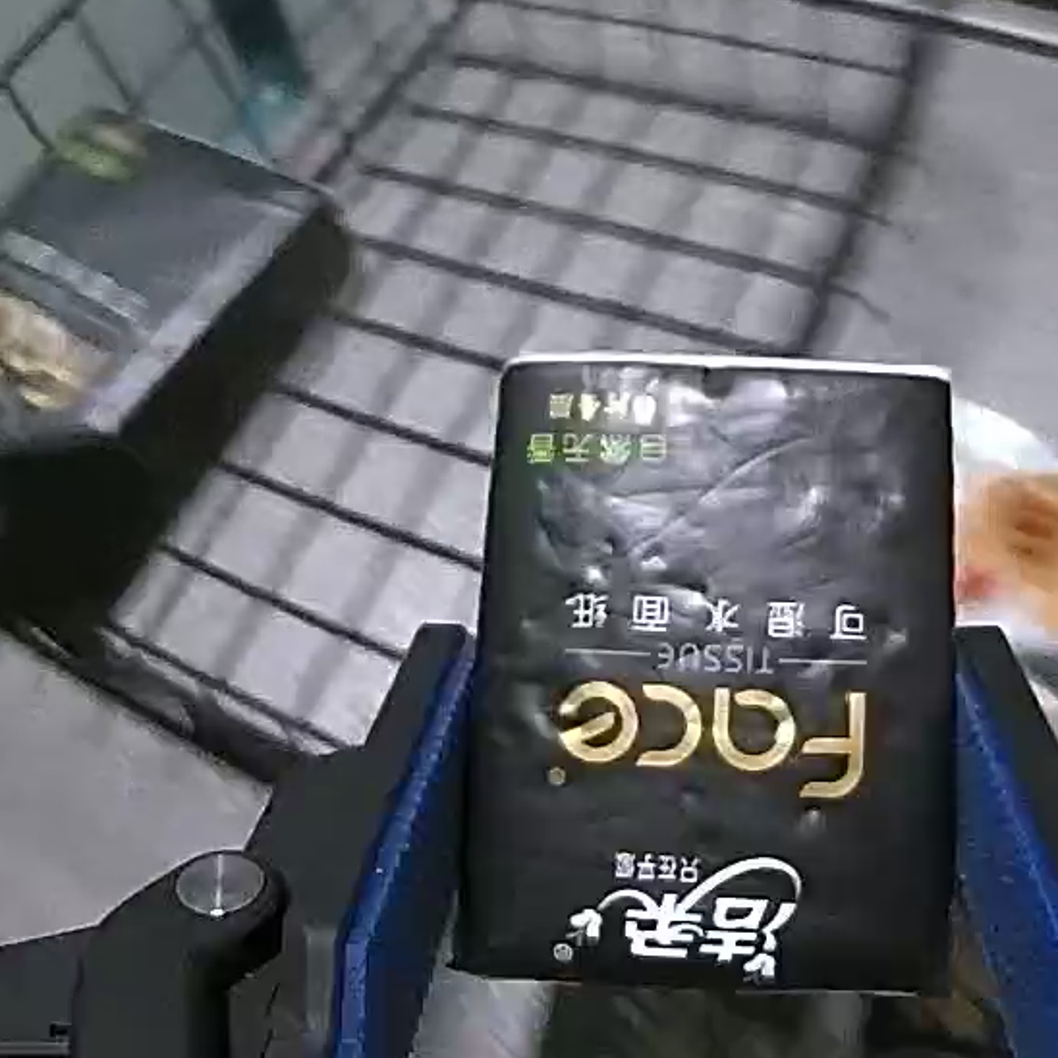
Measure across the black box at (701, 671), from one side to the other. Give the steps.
Real span ≈ 4.6 cm
Edge pixels: (480, 659), (950, 686)
Span in the image = √((950 − 480)² + (686 − 659)²) = 471 px
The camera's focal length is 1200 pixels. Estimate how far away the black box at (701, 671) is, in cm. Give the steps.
Distance from the camera = focal length × real span ÷ span in the image = 1200 × 4.6 ÷ 471 = 11.7 cm
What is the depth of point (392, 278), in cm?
36.8
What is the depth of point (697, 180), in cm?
38.3
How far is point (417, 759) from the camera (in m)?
0.099
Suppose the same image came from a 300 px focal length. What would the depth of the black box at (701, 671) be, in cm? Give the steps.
Distance from the camera = focal length × real span ÷ span in the image = 300 × 4.6 ÷ 471 = 2.9 cm
